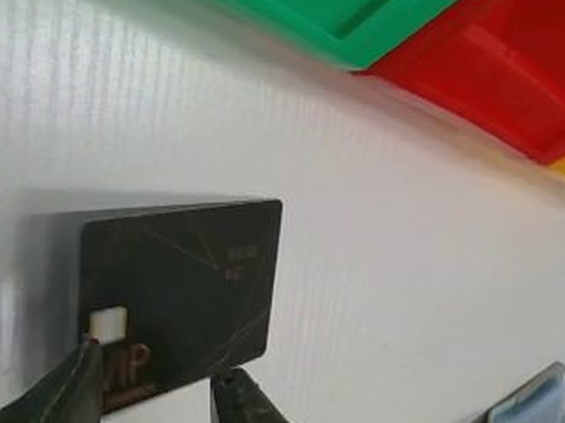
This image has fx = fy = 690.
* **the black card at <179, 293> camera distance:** 192 mm
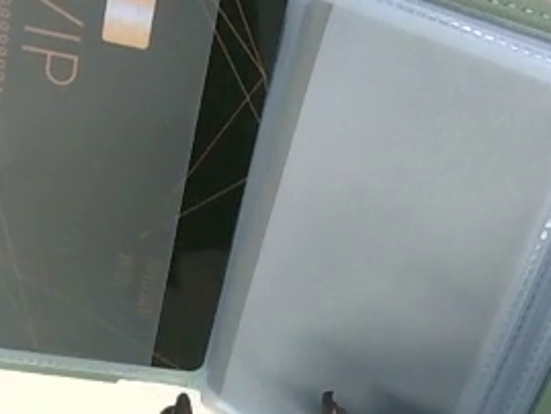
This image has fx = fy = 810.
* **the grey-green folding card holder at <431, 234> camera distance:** 141 mm
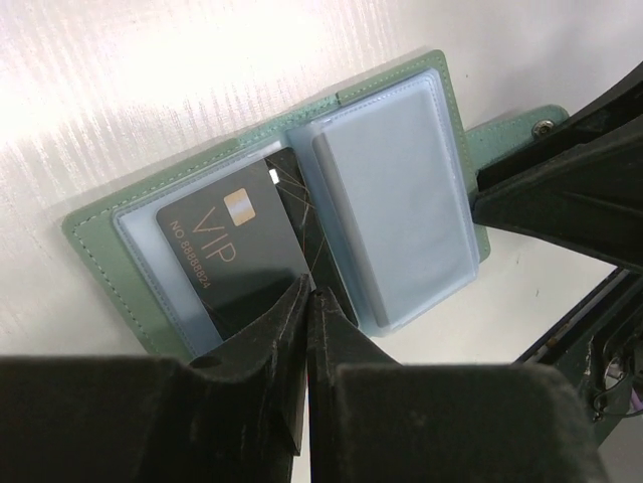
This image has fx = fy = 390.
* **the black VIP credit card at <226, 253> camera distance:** 133 mm
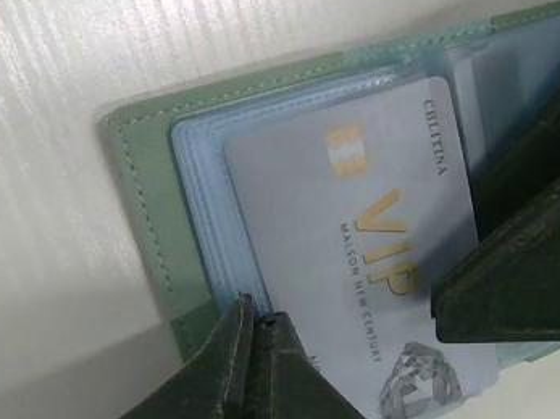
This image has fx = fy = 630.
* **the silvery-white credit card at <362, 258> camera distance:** 153 mm
